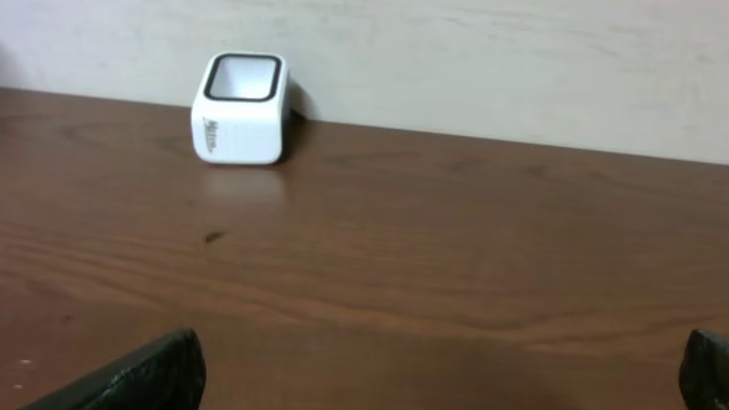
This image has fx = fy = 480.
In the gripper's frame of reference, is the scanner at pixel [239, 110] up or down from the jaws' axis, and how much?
1.8 in down
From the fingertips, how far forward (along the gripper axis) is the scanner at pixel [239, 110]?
approximately 15.4 in
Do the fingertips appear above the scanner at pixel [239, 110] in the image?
no
